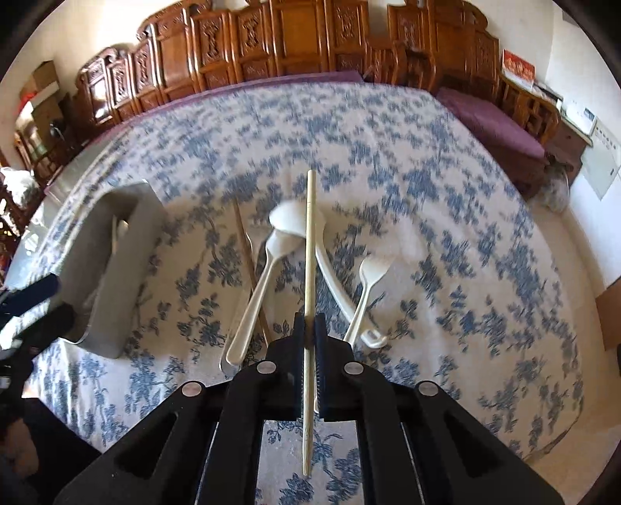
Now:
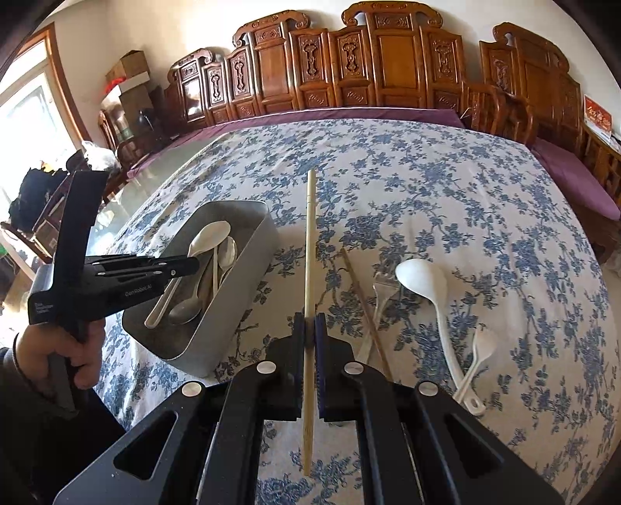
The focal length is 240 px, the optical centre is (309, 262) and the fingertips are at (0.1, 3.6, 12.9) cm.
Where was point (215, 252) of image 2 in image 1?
[115, 239]
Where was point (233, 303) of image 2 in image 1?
[126, 280]
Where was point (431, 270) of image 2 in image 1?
[305, 209]
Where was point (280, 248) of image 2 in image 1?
[167, 221]
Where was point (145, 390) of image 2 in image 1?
[79, 387]
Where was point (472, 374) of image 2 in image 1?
[364, 304]
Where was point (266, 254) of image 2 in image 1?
[153, 229]
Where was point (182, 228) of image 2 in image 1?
[83, 224]
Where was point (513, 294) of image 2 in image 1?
[406, 219]
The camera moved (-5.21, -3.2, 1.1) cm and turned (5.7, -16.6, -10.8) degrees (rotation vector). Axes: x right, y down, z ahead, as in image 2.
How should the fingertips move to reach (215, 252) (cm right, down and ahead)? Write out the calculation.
Match in image 1: (115, 239)
Lens distortion: too large to triangulate
Depth by eye ~ 29.5 cm
Right of the camera ~ -12.1 cm
Down from the camera ~ -1.3 cm
Offset = (right, down, depth) - fingertips = (-12.1, -1.3, 29.5) - (0.1, 3.6, 12.9) = (-12.2, -4.9, 16.6) cm
Would closing now pinch that exact spot? no
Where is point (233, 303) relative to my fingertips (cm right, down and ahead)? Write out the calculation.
Match in image 1: (126, 280)
Lens distortion: too large to triangulate
Depth by eye ~ 22.5 cm
Right of the camera ~ -7.4 cm
Down from the camera ~ 4.1 cm
Offset = (right, down, depth) - fingertips = (-7.4, 4.1, 22.5) - (0.1, 3.6, 12.9) = (-7.5, 0.5, 9.6) cm
Would closing now pinch that exact spot? no
